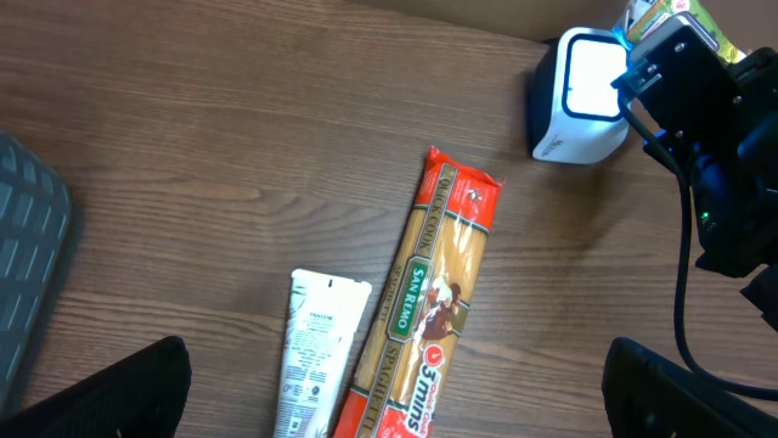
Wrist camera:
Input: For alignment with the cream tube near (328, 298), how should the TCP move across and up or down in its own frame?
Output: Left: 58 millimeters / down: 156 millimeters.
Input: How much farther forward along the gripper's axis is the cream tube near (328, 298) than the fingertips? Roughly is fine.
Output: About 228 millimeters.
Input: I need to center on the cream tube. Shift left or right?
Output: Left.
